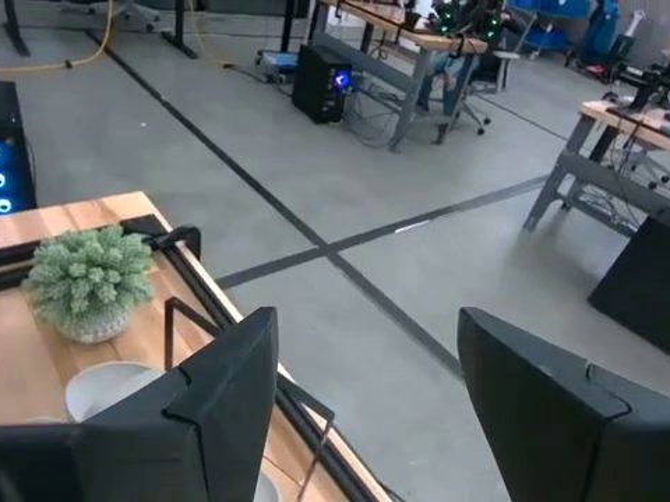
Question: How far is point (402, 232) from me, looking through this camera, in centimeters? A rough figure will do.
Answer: 269cm

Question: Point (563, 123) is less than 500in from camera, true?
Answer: Yes

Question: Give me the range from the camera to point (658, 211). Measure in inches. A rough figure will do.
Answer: 88in

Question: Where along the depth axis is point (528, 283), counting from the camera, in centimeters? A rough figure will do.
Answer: 253cm

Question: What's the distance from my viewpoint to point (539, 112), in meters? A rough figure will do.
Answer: 5.18m

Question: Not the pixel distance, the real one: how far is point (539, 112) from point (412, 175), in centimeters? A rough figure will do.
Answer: 277cm

